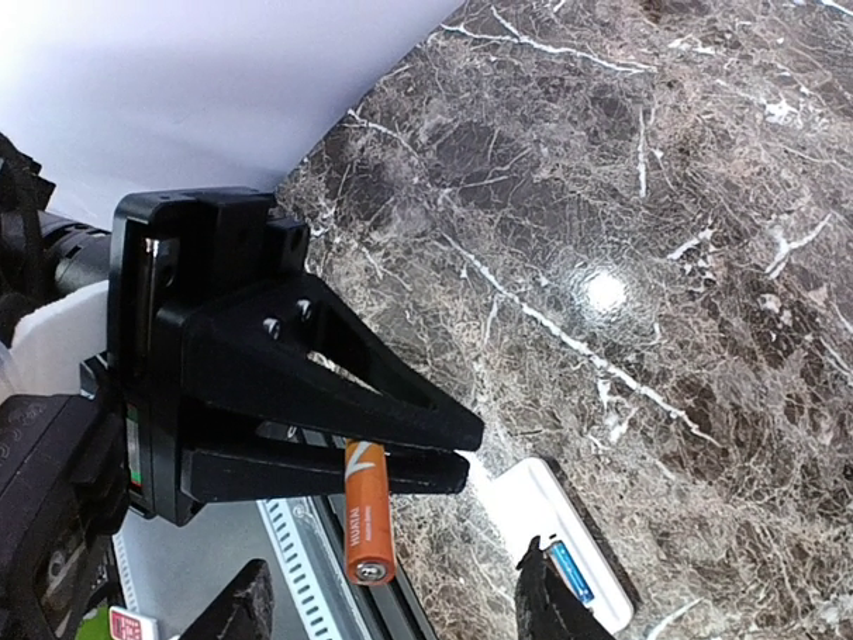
In the frame, the remote relative to the battery is on the right.
Judged by distance to the camera, the battery versus the remote is closer.
